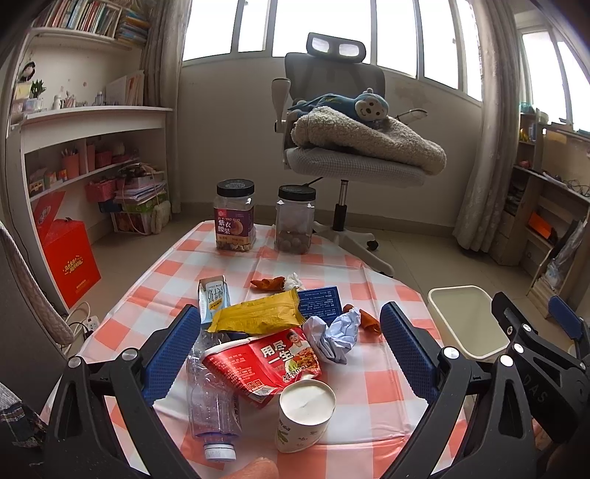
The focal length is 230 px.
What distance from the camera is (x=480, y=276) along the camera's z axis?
0.987 meters

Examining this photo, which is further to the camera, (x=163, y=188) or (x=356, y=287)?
(x=163, y=188)

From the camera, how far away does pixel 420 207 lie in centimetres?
138.2

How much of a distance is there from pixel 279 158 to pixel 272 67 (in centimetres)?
59.3

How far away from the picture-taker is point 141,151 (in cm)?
118.3

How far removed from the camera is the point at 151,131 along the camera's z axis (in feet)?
3.692

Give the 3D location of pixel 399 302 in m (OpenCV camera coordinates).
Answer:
(0.228, 0.122, 0.424)

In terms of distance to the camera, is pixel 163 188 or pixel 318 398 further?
pixel 163 188

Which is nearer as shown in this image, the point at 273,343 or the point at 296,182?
the point at 273,343

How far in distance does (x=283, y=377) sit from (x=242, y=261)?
1.096 ft

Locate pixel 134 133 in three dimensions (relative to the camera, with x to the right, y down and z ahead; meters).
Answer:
(-1.043, -0.736, 1.116)

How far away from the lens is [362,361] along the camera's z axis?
30.1 cm

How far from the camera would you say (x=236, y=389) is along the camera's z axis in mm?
195

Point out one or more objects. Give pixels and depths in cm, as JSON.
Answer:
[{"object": "plastic bottle", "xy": [211, 390], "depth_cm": 21.0}]

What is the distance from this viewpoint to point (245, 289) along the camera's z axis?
0.443 meters

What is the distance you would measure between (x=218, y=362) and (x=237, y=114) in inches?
53.75

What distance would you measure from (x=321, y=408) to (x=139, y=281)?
44.7cm

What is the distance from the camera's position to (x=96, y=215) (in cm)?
106.0
